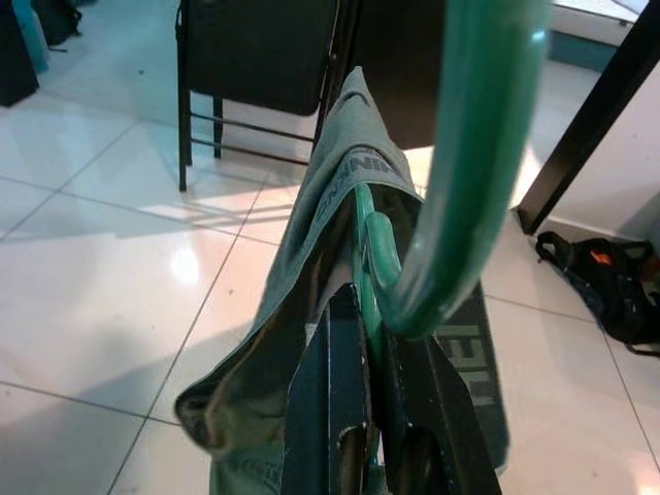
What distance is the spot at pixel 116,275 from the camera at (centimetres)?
98 cm
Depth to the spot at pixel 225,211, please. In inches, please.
47 in
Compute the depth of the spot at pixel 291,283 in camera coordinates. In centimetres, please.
14 cm
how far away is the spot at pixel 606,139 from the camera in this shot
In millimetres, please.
1146 mm
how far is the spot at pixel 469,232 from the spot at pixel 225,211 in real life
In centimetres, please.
119 cm
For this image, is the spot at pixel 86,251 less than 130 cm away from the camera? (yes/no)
yes
